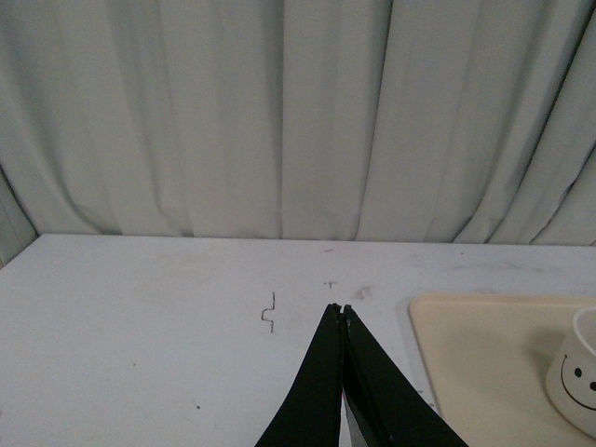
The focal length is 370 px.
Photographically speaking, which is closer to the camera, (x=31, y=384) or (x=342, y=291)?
(x=31, y=384)

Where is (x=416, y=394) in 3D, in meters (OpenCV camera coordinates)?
(0.022, 0.031, 0.068)

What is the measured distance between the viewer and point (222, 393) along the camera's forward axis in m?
0.359

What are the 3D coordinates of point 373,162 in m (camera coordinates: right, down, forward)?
(0.101, -0.088, 0.495)

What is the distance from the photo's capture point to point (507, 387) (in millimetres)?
371

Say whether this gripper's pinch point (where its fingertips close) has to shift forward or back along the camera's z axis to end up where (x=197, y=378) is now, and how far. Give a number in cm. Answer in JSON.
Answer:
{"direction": "forward", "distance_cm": 27.1}

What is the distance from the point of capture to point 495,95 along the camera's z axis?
457mm

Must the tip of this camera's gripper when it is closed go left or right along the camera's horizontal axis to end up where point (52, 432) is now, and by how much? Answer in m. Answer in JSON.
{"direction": "left", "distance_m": 0.223}

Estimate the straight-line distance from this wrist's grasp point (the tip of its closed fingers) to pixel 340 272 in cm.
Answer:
43.1

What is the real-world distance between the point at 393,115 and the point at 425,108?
3.9 centimetres

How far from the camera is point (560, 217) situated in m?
0.565

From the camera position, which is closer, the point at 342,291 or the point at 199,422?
the point at 199,422

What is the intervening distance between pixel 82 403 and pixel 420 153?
471 millimetres

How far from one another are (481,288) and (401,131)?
24.1cm

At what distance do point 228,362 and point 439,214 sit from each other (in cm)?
37.2

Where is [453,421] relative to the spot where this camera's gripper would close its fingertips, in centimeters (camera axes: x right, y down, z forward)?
(13.4, 15.6, 23.7)

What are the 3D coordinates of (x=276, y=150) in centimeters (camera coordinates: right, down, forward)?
(-2.9, -10.3, 48.8)

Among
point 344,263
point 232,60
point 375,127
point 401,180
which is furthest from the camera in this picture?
point 344,263

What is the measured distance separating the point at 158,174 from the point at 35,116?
161 millimetres

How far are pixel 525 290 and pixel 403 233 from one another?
183 mm

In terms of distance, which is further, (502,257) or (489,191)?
(502,257)

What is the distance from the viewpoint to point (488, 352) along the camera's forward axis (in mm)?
409

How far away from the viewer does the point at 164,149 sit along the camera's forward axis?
0.491m

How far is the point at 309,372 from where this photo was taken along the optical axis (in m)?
0.073

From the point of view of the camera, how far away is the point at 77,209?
557 mm

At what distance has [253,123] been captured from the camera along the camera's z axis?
465 mm

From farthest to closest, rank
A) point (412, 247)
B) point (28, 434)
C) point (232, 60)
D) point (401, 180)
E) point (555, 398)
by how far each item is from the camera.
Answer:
point (412, 247)
point (401, 180)
point (232, 60)
point (555, 398)
point (28, 434)
